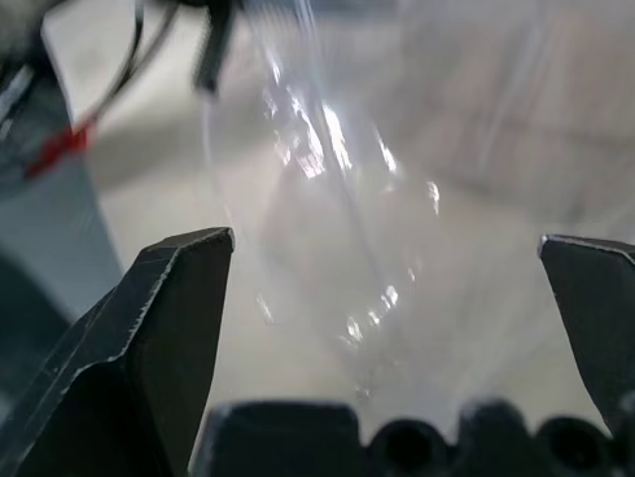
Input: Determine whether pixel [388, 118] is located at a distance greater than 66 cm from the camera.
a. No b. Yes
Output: a
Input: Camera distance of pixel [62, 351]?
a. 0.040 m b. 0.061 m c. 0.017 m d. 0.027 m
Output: b
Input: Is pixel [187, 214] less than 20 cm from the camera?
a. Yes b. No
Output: b
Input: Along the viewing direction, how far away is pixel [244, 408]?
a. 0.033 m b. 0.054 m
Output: b
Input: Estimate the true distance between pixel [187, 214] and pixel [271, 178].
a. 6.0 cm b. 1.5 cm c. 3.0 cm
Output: a
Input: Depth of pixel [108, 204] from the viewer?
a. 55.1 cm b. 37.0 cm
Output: b
